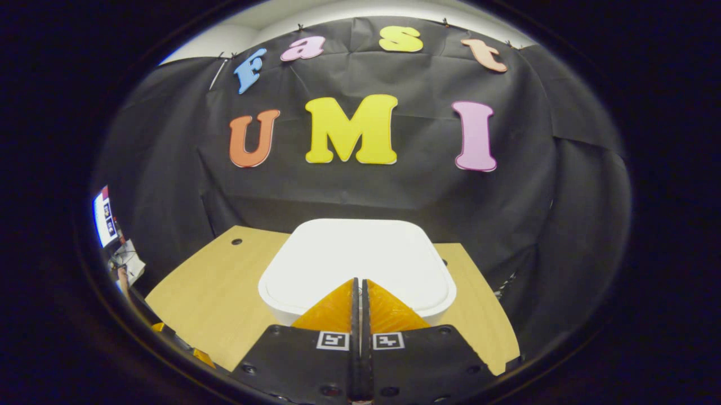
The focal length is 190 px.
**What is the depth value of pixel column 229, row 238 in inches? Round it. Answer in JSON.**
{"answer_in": 27}

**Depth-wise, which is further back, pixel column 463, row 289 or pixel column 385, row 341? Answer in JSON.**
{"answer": "pixel column 463, row 289"}

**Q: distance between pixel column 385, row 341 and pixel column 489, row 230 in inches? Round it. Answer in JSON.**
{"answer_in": 31}

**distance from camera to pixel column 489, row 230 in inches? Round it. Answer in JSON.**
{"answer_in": 25}

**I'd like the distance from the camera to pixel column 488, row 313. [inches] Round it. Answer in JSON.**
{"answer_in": 13}

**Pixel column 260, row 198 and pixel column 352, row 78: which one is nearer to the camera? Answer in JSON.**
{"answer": "pixel column 352, row 78"}

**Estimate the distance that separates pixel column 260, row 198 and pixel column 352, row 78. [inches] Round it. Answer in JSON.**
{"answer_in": 28}

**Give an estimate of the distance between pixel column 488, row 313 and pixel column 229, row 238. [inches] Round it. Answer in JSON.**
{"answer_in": 43}

